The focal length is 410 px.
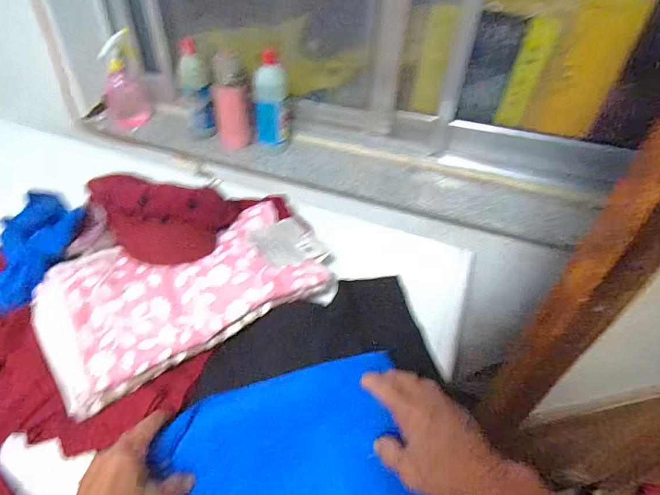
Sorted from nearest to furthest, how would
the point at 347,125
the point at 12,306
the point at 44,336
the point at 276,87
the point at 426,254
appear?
the point at 44,336
the point at 12,306
the point at 426,254
the point at 276,87
the point at 347,125

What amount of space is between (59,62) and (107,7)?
16.4 centimetres

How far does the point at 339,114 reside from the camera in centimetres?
86.2

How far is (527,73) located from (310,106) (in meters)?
0.403

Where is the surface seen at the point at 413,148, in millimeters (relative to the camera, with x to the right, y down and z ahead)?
(168, -202, 847)

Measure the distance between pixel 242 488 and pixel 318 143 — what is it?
2.263 feet

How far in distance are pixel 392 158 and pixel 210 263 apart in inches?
19.92

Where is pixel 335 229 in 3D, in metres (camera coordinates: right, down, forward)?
(0.008, -0.030, 0.680)

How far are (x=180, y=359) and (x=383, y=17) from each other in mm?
666

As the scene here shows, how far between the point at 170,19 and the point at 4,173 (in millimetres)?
563

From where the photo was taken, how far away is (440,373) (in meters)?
0.490

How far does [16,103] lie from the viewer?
1.270 m

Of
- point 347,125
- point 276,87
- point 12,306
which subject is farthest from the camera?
point 347,125

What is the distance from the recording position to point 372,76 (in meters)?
0.803

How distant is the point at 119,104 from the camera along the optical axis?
0.889m

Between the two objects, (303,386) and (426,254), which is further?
(426,254)

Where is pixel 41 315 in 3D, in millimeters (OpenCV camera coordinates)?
(-316, 74, 419)

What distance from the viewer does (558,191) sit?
29.37 inches

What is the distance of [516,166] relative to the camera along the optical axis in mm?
779

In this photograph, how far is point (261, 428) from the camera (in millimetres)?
399

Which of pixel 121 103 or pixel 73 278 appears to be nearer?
pixel 73 278

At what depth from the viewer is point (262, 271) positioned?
0.493 m

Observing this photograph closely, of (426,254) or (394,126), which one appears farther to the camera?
(394,126)
